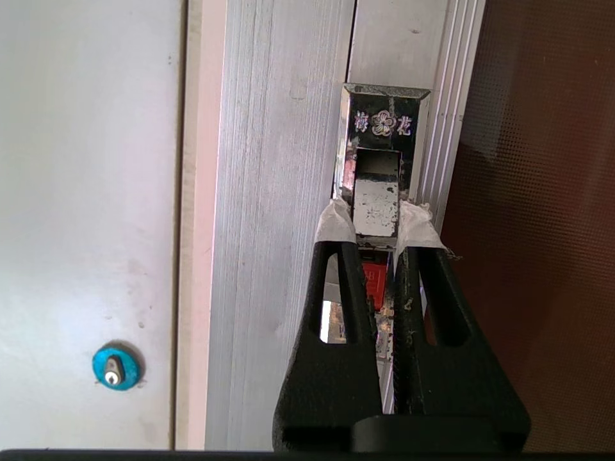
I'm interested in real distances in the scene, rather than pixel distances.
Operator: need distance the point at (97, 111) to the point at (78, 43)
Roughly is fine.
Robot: 5 centimetres.
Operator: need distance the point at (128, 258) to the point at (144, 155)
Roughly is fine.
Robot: 9 centimetres.
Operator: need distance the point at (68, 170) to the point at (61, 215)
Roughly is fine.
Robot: 4 centimetres.
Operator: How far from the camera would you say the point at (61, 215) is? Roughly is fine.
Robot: 38 centimetres.
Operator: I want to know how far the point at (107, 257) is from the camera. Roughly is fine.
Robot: 38 centimetres.
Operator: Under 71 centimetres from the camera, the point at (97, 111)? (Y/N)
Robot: Y.
